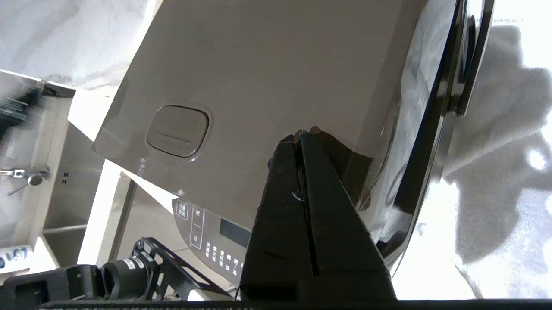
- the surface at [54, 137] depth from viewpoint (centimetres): 104.1
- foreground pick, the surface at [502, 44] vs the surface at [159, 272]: surface at [502, 44]
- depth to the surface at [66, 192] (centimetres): 111.8
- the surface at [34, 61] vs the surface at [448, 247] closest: surface at [448, 247]
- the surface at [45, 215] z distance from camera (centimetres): 109.0
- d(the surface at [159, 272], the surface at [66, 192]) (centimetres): 81.3
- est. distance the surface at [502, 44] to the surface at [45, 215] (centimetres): 144.8
